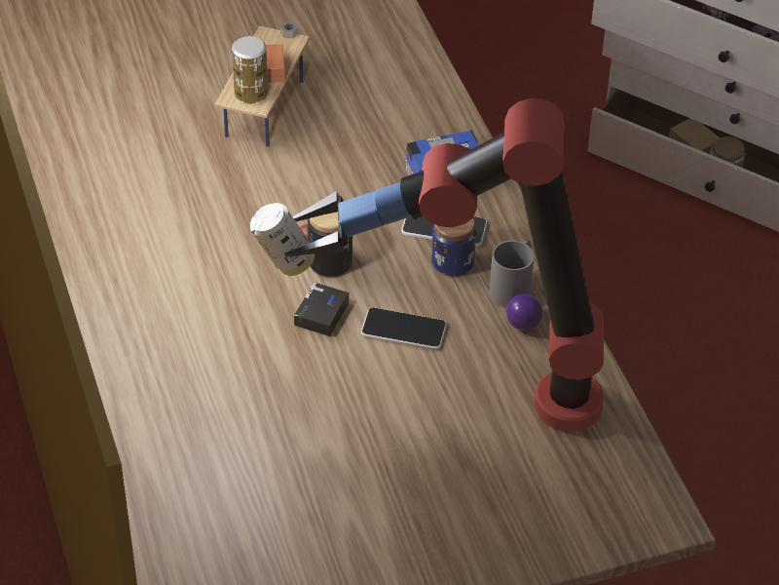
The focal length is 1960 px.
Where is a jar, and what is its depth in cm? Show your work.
Pixel: (280, 238)
Opposite edges: (261, 208), (303, 271)
Span in pixels = √((303 - 261)² + (271 - 208)²) = 76 px
Physical span ≈ 12.7 cm
Distance from the camera = focal length · physical span / span in pixels = 1960 · 12.7 / 76 = 327.5 cm
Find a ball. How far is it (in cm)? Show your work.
Pixel: (524, 312)
Opposite edges: (524, 293), (524, 330)
Span in pixels = 330 - 293 = 37 px
Physical span ≈ 6.5 cm
Distance from the camera = focal length · physical span / span in pixels = 1960 · 6.5 / 37 = 344.3 cm
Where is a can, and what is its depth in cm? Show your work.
Pixel: (249, 69)
Opposite edges: (248, 36), (251, 103)
Span in pixels = √((251 - 248)² + (103 - 36)²) = 67 px
Physical span ≈ 13.2 cm
Distance from the camera = focal length · physical span / span in pixels = 1960 · 13.2 / 67 = 386.1 cm
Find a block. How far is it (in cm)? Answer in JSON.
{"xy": [276, 63], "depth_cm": 385.8}
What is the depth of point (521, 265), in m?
3.62
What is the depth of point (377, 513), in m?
3.27
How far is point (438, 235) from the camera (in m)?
3.60
